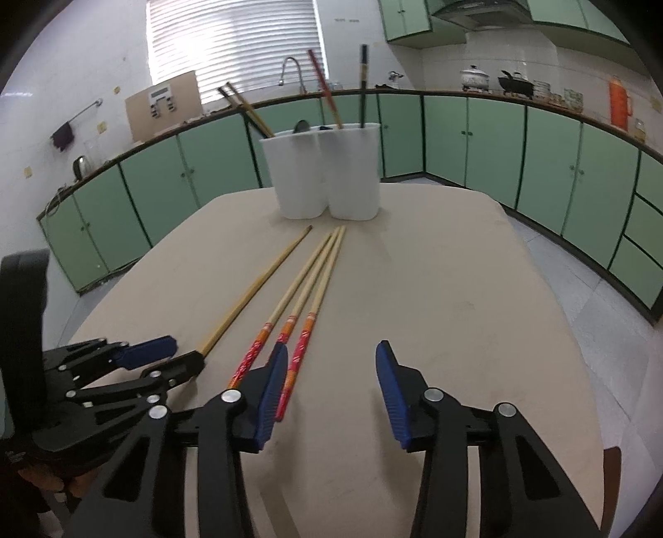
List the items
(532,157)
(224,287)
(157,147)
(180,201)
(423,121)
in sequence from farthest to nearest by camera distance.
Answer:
(423,121) > (180,201) > (157,147) > (532,157) > (224,287)

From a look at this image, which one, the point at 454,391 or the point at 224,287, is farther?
the point at 224,287

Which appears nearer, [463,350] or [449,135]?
[463,350]

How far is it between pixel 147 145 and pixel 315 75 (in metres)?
1.47

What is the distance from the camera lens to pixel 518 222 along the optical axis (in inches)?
49.71

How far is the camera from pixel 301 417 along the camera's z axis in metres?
0.14

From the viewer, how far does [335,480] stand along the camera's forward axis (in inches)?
4.12

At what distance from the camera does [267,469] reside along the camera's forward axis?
11.2 cm

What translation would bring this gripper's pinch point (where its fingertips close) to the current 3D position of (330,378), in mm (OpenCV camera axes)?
(-2, 27, 29)

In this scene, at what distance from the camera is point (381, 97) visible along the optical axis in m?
1.47

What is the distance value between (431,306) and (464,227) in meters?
0.15

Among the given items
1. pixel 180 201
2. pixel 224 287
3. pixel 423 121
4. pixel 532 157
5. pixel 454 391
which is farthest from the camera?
pixel 423 121

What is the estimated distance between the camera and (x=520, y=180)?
1.14m

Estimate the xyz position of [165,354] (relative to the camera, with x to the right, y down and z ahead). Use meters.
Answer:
(-0.140, 0.061, 0.174)

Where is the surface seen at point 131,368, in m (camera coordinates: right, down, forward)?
(-0.155, 0.067, 0.143)

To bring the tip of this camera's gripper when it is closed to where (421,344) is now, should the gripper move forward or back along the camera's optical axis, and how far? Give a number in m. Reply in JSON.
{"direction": "forward", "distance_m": 0.039}

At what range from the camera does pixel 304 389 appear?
0.15 meters

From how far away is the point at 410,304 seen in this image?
7.89 inches

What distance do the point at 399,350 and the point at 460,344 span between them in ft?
0.15

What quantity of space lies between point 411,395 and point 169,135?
5.635 ft

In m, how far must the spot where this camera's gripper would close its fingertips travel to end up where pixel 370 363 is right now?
0.05

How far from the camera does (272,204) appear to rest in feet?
1.38

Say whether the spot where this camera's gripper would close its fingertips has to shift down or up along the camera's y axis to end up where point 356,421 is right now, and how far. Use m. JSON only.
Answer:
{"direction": "down", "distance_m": 0.045}

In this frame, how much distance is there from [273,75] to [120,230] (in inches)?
66.10

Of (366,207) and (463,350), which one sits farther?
(366,207)

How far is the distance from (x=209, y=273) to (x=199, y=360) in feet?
0.45

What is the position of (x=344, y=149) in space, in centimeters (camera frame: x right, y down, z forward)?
(1.5, -15.3, 26.5)
